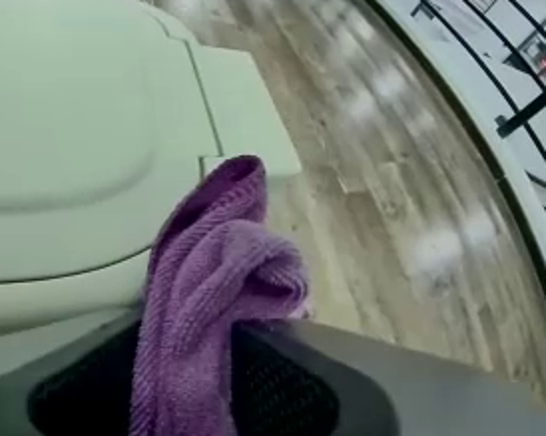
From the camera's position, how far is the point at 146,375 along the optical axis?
84 mm

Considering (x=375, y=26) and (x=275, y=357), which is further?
(x=375, y=26)

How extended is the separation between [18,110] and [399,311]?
2.661 feet

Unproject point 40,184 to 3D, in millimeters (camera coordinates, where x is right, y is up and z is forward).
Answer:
(-84, 10, 89)

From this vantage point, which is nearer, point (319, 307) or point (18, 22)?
point (18, 22)

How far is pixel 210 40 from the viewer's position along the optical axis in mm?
799

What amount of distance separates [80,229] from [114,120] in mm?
53

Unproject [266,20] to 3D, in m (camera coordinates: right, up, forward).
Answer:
(0.008, 0.742, 1.007)

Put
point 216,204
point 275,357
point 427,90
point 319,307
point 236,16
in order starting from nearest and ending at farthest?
1. point 275,357
2. point 216,204
3. point 319,307
4. point 236,16
5. point 427,90

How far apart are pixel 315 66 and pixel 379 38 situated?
765 millimetres

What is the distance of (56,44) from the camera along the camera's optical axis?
0.364ft

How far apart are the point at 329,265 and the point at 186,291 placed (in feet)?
1.99

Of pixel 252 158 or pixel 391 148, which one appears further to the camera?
pixel 391 148

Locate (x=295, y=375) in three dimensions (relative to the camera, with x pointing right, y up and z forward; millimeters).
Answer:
(7, -40, 77)

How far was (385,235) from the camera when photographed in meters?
0.81

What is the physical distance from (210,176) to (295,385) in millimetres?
77

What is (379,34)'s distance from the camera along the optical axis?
59.57 inches

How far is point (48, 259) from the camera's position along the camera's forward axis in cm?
8.4

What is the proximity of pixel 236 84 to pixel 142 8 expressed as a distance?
0.09 m

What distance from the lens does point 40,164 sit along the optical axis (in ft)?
0.30

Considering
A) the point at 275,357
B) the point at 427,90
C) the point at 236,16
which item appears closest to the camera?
the point at 275,357

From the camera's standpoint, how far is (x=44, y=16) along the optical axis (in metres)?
0.11

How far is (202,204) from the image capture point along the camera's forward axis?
0.11m
